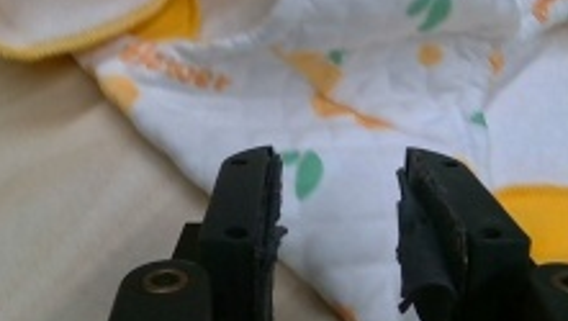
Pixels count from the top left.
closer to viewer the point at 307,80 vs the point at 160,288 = point at 160,288
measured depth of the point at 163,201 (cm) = 14
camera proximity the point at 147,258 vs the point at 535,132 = point at 147,258
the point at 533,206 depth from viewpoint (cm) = 15
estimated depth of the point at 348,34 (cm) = 15
